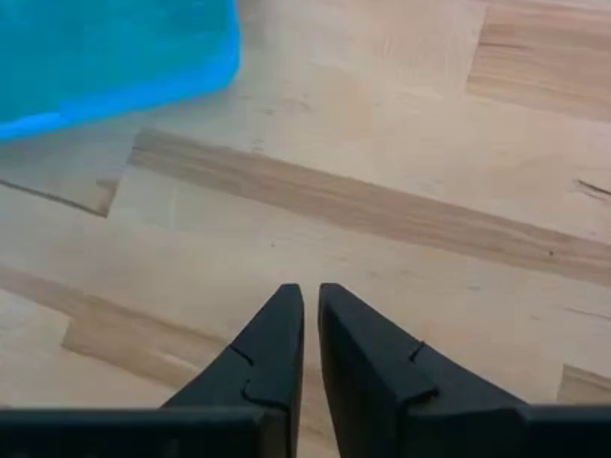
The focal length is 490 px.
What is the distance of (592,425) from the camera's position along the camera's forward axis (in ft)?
0.12

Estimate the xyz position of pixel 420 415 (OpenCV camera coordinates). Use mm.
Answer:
(13, 22, 58)

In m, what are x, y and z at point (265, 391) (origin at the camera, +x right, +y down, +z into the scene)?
(-0.005, 0.021, 0.061)

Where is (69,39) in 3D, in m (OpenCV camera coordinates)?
(-0.109, -0.088, 0.218)

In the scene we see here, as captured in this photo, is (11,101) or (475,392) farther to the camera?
(11,101)

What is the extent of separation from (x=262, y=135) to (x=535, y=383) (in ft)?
0.45

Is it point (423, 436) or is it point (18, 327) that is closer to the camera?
point (423, 436)

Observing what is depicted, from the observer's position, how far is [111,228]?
20.5 cm

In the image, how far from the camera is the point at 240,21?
0.21m

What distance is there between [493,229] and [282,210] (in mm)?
80

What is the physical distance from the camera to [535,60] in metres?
0.19

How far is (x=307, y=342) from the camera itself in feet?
0.61

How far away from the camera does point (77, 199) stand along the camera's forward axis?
20.9cm

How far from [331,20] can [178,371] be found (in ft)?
0.52

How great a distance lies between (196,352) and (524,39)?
178mm

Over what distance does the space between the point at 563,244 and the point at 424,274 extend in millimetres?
50

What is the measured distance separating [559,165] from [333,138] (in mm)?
85

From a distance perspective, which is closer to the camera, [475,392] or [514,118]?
[475,392]

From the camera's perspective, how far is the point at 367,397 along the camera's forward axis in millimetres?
74

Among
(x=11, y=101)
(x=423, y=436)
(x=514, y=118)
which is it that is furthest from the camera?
(x=11, y=101)

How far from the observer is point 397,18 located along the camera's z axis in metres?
0.20

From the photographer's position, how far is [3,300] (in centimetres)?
20.5

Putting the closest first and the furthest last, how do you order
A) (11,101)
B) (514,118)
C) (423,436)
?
(423,436)
(514,118)
(11,101)
